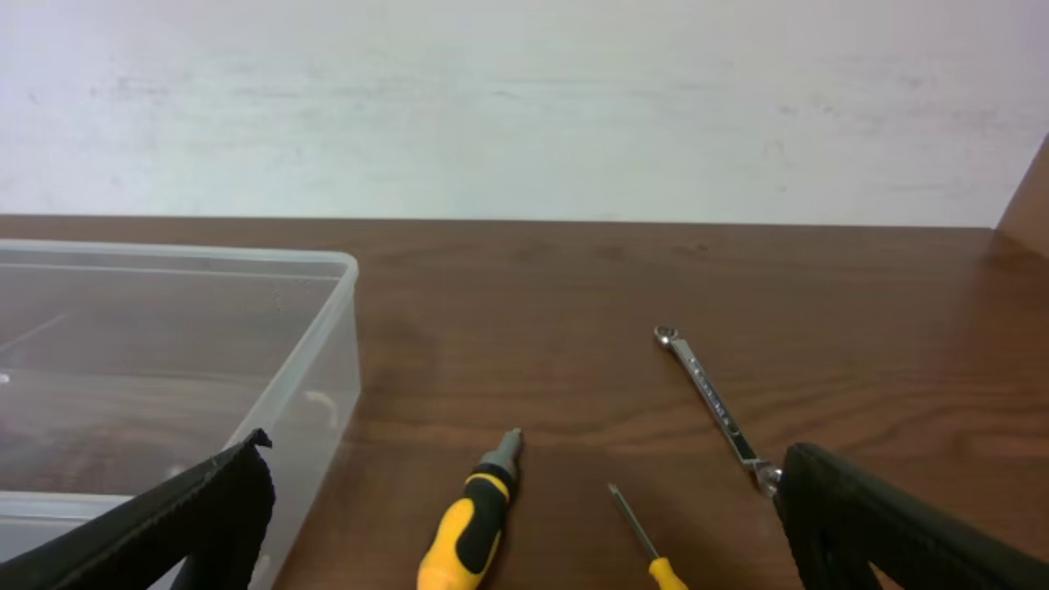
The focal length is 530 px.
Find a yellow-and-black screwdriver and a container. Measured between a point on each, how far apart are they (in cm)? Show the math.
Yellow-and-black screwdriver: at (461, 554), depth ≈ 23.1 cm
Container: at (181, 344), depth ≈ 36.0 cm
Difference in the image plane ≈ 22.0 cm
Depth difference = 36.0 − 23.1 = 12.9 cm
Total distance = √(difference in the image plane² + depth difference²) = √(22.0² + 12.9²) = 25.5 cm
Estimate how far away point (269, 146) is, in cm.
56.4
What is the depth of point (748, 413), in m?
0.350
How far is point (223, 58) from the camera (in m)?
0.518
